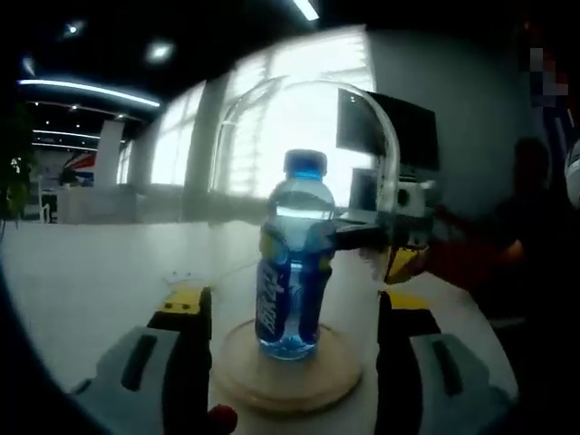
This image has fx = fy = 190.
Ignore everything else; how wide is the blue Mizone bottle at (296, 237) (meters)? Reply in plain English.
To fit around the blue Mizone bottle at (296, 237), the fingers should spread 0.060 meters.
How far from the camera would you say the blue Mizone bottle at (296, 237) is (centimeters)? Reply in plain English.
The distance between the lens and the blue Mizone bottle at (296, 237) is 14.6 centimeters.
